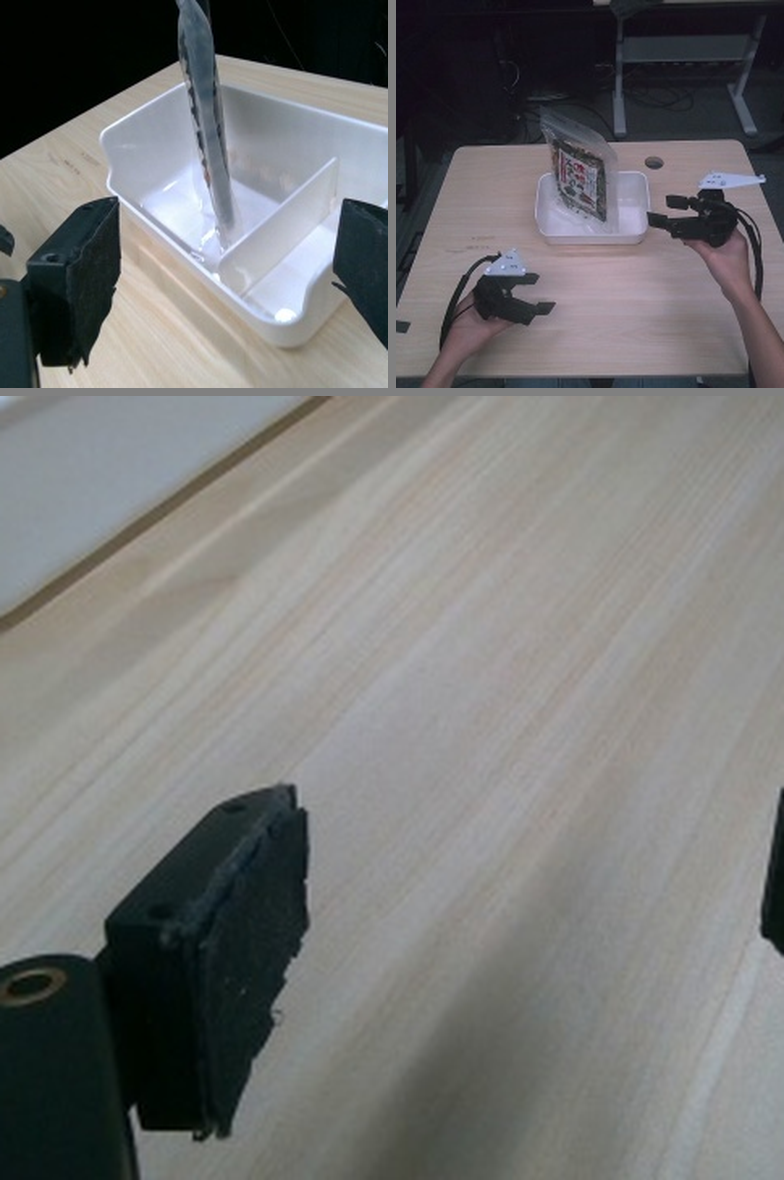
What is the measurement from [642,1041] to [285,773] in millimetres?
95

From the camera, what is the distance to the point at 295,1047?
0.137m

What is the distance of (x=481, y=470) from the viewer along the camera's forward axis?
0.214 m

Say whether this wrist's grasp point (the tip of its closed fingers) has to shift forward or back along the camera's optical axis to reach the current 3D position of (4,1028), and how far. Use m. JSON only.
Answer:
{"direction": "back", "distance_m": 0.048}

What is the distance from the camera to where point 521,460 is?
0.217 metres

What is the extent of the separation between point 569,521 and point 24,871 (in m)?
0.167

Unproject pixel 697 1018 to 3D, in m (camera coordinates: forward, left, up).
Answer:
(0.140, -0.063, -0.048)

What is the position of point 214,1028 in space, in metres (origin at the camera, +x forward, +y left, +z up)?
(0.072, 0.017, -0.024)

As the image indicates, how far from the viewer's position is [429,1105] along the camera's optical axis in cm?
13.2

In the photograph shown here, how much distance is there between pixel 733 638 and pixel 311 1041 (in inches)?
5.90

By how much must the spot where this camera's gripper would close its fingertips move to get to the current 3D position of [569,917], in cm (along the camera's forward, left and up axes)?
(3.8, -1.6, -2.0)

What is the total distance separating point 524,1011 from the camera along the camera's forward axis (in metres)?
0.140

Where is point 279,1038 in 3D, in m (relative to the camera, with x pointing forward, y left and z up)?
(0.138, 0.021, -0.048)

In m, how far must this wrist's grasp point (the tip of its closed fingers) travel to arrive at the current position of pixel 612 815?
0.057

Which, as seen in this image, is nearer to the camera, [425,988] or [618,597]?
[425,988]

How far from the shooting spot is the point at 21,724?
0.168m

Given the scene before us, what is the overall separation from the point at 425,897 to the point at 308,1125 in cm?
4.9

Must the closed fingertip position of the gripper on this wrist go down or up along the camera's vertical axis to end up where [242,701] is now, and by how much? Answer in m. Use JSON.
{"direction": "up", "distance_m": 0.028}

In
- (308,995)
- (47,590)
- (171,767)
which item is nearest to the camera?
(308,995)

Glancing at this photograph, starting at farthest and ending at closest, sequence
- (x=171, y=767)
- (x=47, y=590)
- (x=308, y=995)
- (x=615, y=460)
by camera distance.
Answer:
(x=615, y=460) → (x=47, y=590) → (x=171, y=767) → (x=308, y=995)

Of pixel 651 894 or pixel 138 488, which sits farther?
pixel 138 488

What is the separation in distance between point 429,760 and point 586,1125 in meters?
0.084

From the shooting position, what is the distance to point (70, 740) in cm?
16.6

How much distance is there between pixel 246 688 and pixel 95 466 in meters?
0.058

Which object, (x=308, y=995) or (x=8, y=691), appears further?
(x=8, y=691)

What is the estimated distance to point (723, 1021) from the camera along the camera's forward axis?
0.139m

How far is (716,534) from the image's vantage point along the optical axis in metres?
0.206
